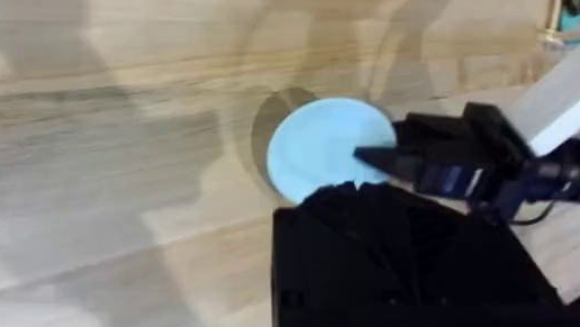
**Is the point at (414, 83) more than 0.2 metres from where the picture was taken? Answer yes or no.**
yes

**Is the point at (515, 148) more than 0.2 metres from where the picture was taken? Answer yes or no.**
yes

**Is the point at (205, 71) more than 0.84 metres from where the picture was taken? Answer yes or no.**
no

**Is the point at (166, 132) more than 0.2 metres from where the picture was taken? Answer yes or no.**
yes

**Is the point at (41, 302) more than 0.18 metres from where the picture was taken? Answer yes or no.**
yes

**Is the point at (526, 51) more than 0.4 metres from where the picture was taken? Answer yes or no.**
yes

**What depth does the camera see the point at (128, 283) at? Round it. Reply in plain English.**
In camera coordinates, the point at (128, 283) has a depth of 0.34 metres.

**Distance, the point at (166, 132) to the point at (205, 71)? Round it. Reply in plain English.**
The point at (205, 71) lies at a distance from the point at (166, 132) of about 0.06 metres.

